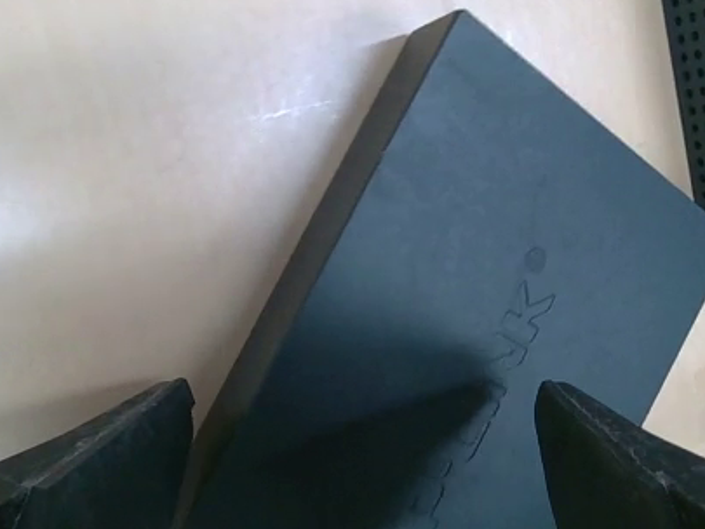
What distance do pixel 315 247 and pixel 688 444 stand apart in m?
0.147

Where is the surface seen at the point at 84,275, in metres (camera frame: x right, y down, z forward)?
(-0.056, 0.003, 0.146)

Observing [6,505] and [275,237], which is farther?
[275,237]

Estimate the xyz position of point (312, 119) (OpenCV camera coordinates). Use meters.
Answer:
(-0.009, -0.033, 0.160)

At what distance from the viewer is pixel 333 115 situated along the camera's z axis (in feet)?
0.529

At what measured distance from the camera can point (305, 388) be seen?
0.141 meters

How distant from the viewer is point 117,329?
14.9 centimetres

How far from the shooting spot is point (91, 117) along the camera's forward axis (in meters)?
0.144

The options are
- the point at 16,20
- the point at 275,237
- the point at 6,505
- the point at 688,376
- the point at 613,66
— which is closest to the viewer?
the point at 6,505

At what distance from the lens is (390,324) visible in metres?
0.146

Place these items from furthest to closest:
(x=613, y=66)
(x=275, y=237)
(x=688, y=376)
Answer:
1. (x=688, y=376)
2. (x=613, y=66)
3. (x=275, y=237)

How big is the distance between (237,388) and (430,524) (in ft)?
0.182

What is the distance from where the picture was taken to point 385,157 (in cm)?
14.2

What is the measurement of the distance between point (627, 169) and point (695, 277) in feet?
0.122

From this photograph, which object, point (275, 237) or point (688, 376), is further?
point (688, 376)

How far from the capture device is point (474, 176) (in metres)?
0.149

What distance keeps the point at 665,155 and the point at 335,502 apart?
137 mm

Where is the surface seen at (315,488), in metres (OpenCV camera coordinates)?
(-0.008, 0.048, 0.144)

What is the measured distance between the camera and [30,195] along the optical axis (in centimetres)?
14.2

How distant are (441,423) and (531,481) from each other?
0.103 feet

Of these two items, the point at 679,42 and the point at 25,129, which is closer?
the point at 25,129

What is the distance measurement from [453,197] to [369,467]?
0.203ft

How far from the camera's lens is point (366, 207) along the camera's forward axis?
14.2 centimetres
